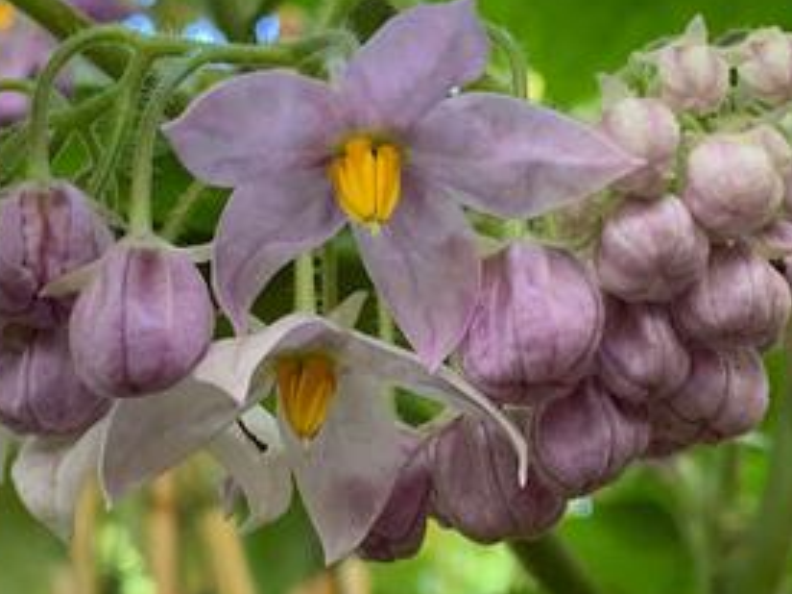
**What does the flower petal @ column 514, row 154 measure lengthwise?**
3.0 centimetres

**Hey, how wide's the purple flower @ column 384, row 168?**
5.8 centimetres

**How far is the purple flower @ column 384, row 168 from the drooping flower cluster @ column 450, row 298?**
2.0 centimetres

